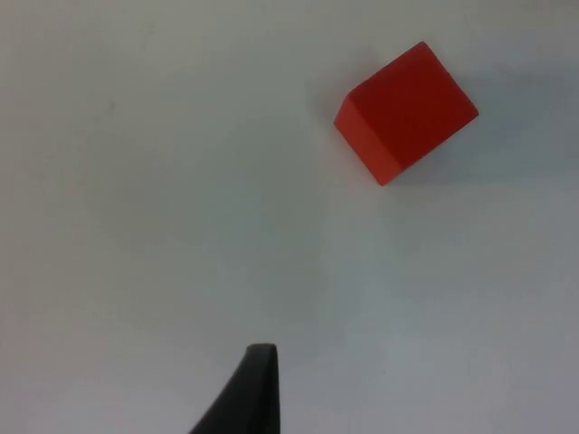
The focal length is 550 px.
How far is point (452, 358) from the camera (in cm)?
31.4
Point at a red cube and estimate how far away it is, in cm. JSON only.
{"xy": [411, 106], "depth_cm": 28.2}
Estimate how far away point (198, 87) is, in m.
0.324
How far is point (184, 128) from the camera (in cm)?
32.1
